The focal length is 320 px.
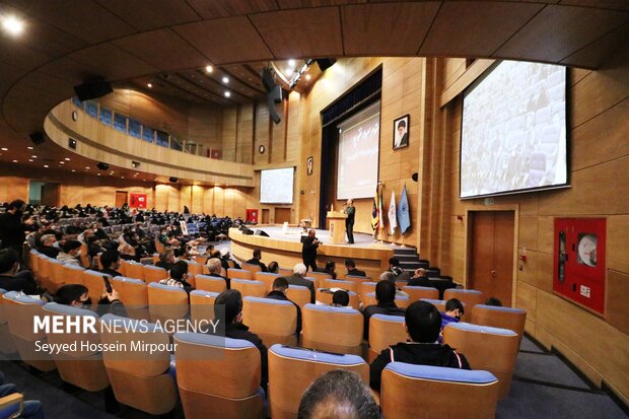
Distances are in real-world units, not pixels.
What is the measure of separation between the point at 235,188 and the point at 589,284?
70.3 ft

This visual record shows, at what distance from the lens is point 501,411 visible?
7.51 feet

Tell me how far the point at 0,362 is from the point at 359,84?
11998 millimetres

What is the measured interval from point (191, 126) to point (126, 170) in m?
8.66

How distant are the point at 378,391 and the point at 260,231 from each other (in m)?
8.77

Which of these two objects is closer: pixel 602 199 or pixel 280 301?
pixel 280 301

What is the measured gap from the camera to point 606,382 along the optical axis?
278cm

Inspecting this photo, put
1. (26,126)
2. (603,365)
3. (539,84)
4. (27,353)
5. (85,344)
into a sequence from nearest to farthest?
(85,344) → (27,353) → (603,365) → (539,84) → (26,126)

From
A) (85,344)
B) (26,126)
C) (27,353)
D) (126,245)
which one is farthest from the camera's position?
(26,126)

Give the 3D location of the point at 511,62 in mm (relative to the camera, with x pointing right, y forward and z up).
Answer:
(2917, 4758, 2175)

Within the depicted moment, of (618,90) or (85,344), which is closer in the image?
(85,344)

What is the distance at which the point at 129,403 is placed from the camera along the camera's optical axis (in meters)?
1.90

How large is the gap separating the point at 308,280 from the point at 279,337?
1.42 metres

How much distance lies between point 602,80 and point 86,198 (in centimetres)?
2179

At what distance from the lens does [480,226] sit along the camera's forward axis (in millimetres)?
5980

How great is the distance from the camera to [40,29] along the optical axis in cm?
294

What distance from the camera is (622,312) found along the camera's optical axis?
2688 millimetres

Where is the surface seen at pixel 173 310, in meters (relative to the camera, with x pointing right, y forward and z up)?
(-1.36, 3.12, -0.99)

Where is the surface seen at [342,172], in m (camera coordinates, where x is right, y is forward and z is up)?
(1.17, 13.53, 1.54)

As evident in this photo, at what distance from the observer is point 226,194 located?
898 inches

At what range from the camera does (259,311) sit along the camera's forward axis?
2605 millimetres

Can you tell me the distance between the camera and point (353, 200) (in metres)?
12.3

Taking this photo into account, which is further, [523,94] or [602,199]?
[523,94]
